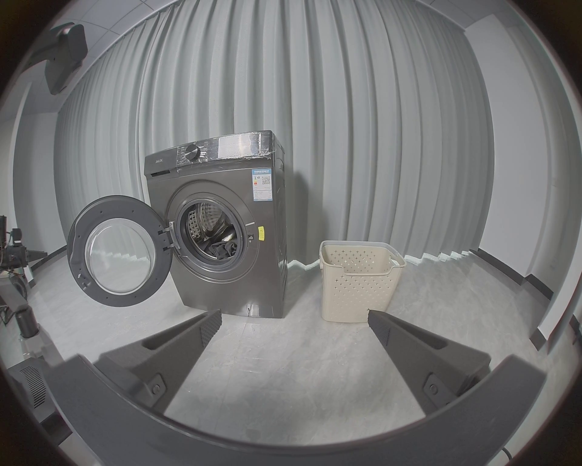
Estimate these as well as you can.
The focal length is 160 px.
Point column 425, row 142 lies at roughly 84.6cm from the camera.
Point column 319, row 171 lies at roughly 101.2cm from the camera.
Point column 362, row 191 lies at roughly 102.7cm from the camera.
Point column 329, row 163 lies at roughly 99.4cm from the camera.
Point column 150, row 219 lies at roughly 50.5cm from the camera.
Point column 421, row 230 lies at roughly 109.1cm from the camera.
